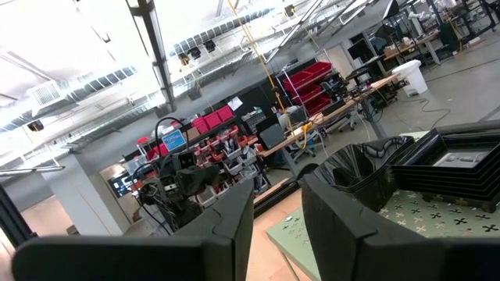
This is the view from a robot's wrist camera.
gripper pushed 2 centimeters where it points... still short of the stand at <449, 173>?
Yes
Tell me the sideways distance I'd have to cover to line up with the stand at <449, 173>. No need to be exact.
That's 11 centimeters to the right.
